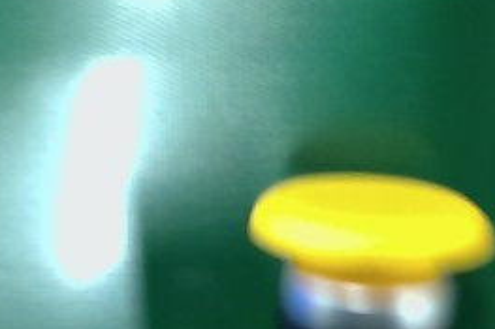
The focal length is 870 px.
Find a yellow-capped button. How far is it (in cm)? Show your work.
Pixel: (362, 228)
Edges: (249, 228), (494, 228)
Span in the image = 494 - 249 = 245 px
Physical span: about 4.8 cm
Distance from the camera = focal length * physical span / span in the image = 870 * 4.8 / 245 = 17.0 cm
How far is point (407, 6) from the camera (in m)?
0.164
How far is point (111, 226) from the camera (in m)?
0.173
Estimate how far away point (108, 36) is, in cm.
16.5
